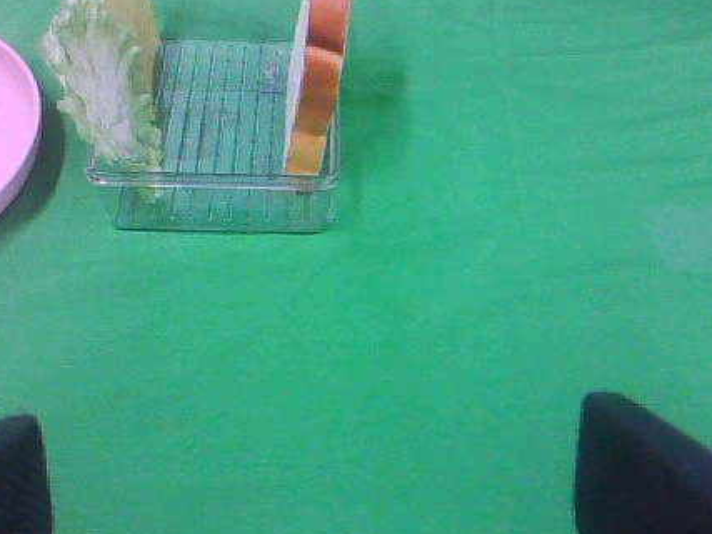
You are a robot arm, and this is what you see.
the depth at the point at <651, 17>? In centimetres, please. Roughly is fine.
61 cm.
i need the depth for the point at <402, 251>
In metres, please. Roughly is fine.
0.46 m.
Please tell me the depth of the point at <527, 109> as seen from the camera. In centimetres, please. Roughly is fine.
54 cm.
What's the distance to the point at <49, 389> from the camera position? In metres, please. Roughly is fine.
0.39 m.
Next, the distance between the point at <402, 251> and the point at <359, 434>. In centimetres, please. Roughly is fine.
11 cm.
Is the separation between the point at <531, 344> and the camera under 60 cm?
Yep.
